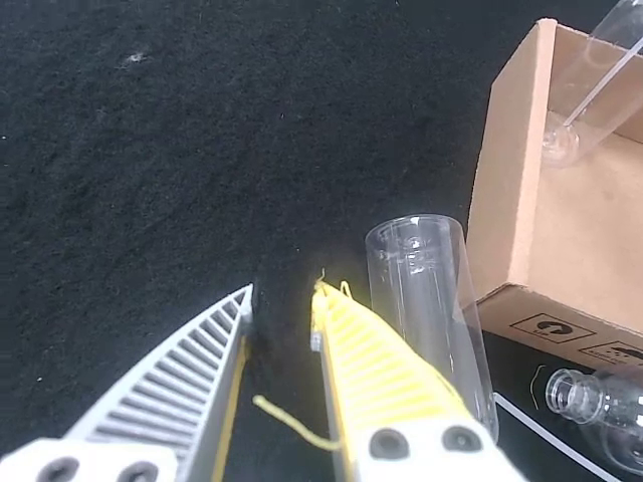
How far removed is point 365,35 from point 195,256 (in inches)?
6.92

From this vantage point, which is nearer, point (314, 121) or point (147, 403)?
point (147, 403)

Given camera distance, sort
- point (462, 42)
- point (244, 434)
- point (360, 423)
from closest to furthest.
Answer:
point (360, 423), point (244, 434), point (462, 42)

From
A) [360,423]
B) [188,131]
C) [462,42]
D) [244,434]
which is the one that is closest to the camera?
[360,423]

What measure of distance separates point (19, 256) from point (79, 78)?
3.94 inches

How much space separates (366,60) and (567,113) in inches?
4.51

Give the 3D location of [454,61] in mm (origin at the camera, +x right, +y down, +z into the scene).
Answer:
(89, -107, 283)

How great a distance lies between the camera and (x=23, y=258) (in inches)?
7.66

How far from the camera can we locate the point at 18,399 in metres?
0.172

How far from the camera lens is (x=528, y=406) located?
198 mm

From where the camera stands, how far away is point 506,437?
19.2cm

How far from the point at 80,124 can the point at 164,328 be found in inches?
4.47

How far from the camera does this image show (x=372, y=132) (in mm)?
250

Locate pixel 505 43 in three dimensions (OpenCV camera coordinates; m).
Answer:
(0.126, -0.124, 0.297)

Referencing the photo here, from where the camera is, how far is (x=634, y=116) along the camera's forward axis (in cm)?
26.1

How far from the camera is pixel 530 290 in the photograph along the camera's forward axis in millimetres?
170

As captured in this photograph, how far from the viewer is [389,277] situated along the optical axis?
196mm

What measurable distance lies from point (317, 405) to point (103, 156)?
0.152 meters

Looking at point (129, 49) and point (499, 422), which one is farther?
point (129, 49)

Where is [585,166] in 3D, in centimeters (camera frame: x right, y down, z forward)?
(15.8, -4.0, 26.3)

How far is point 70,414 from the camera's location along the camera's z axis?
0.566 feet

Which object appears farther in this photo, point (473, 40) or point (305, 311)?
point (473, 40)

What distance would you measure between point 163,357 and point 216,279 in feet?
0.342
